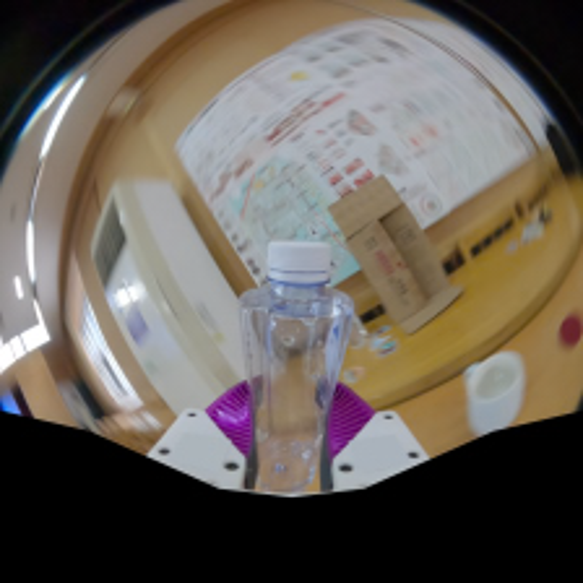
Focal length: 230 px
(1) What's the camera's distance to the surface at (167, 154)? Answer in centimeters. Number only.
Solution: 102.5
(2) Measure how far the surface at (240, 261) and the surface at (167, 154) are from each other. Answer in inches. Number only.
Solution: 33.7
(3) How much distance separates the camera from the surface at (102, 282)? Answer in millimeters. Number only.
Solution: 867
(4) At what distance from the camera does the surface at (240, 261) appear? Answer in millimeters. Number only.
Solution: 1005
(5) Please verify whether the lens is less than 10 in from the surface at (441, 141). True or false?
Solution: False
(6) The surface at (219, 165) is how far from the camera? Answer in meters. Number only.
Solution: 0.928
